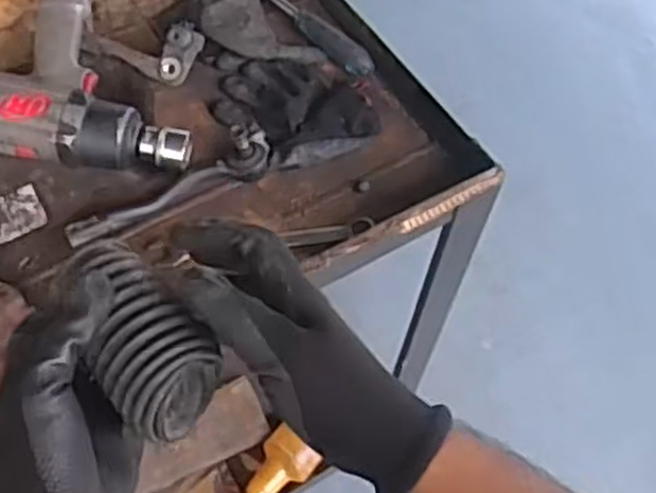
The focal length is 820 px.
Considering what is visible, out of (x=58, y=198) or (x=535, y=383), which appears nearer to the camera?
(x=58, y=198)

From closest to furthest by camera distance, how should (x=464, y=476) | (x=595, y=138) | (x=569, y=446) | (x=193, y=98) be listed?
(x=464, y=476), (x=193, y=98), (x=569, y=446), (x=595, y=138)

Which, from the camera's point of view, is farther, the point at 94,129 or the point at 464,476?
the point at 94,129

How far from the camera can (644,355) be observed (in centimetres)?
163.2

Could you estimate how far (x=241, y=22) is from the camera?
0.874 m

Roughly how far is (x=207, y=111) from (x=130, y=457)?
1.547 feet

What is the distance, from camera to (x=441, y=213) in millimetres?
743

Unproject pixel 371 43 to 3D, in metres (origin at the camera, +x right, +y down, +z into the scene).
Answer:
(0.047, -0.219, 0.873)

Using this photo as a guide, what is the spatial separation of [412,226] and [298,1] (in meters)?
0.348

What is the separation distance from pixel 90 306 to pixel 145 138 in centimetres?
37.6

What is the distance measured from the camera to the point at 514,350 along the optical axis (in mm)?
1606

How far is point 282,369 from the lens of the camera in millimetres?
392

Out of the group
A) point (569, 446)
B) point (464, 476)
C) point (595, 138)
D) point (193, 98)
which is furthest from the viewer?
point (595, 138)

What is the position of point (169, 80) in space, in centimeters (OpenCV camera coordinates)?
(-17.0, -17.8, 85.1)

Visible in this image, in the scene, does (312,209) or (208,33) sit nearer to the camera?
(312,209)

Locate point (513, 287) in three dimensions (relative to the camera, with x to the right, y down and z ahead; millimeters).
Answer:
(357, 76, 1641)

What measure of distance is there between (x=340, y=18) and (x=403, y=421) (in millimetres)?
589

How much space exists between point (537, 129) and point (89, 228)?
1.575 meters

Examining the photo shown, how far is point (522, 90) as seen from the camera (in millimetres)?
2123

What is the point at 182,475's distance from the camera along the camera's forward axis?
1.313 m

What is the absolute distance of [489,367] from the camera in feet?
5.223

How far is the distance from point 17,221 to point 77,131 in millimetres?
106

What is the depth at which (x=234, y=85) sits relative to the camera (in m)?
0.858
